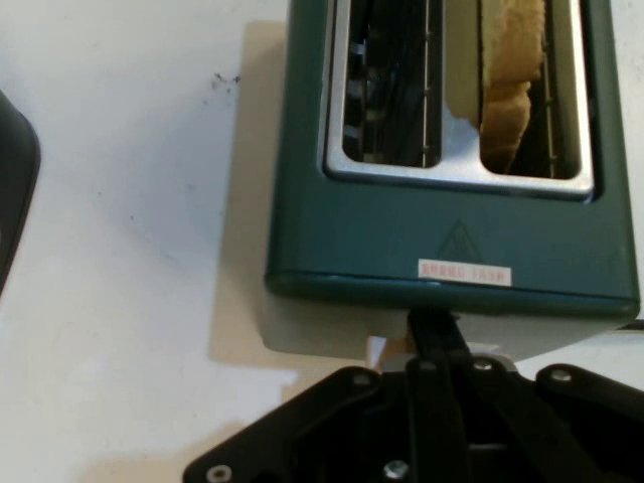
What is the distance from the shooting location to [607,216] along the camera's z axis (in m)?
0.209

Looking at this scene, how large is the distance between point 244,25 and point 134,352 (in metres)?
0.228

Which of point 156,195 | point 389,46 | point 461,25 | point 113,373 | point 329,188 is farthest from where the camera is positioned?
point 156,195

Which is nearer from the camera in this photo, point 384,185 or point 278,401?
point 384,185

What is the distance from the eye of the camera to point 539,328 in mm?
218

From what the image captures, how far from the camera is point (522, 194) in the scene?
0.209 meters

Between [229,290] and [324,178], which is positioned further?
[229,290]

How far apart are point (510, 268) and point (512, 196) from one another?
1.00 inches

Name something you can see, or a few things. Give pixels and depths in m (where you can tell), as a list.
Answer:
- toaster (442,231): 0.202 m
- lever (376,350)
- bread (507,91): 0.197 m

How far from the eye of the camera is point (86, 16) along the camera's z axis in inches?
16.10

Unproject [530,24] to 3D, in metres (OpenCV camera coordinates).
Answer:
(0.061, -0.064, 0.181)

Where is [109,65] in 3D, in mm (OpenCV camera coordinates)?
(-139, -114, 398)

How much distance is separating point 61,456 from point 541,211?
270mm

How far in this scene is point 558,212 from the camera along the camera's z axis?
207mm

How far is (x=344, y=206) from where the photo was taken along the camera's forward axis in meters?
0.203

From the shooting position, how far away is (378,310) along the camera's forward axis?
0.676 ft

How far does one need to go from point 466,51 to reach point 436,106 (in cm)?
2.3

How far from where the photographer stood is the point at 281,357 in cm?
34.6
